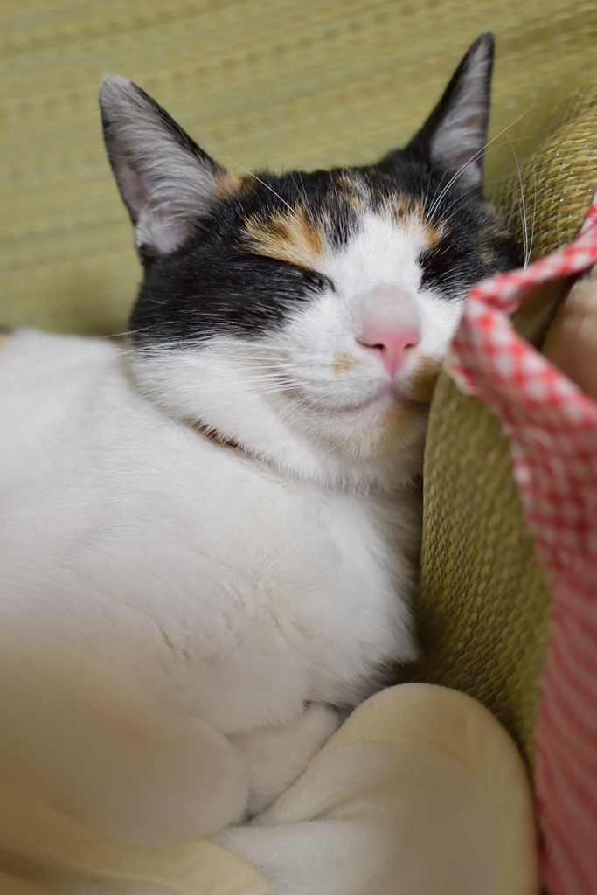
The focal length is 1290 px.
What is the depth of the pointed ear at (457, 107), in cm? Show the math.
Edge pixels: (492, 35), (411, 159)
Real size ≈ 4.8 cm
Size in the image = sqrt((492 - 411)^2 + (159 - 35)^2) = 148 px
Depth = focal length * real size / size in the image = 1290 * 4.8 / 148 = 41.8 cm
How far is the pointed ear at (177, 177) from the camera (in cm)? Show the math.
Edge pixels: (103, 79), (226, 196)
Real size ≈ 5.3 cm
Size in the image = sqrt((226 - 103)^2 + (196 - 79)^2) = 170 px
Depth = focal length * real size / size in the image = 1290 * 5.3 / 170 = 40.2 cm
